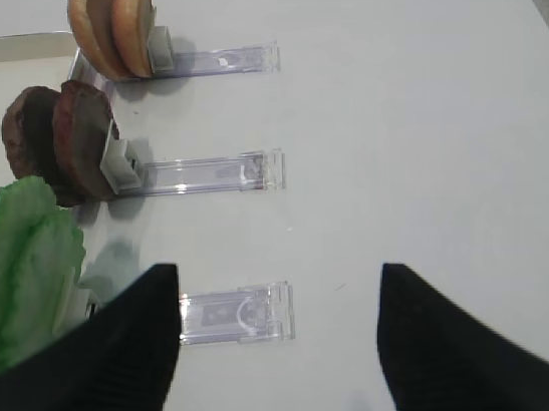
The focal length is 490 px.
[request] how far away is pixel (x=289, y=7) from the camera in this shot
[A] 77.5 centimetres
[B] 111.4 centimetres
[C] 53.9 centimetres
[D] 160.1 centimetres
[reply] C
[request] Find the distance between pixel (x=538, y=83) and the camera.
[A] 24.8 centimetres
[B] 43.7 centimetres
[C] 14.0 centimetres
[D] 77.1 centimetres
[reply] B
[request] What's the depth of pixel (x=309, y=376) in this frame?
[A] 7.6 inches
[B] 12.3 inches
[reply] B
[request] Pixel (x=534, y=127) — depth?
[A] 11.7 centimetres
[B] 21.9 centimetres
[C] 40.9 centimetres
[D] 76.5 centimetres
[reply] C
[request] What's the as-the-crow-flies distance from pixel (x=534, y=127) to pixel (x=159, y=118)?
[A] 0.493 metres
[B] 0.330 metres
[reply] B
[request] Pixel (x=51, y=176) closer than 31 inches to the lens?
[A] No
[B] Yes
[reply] B
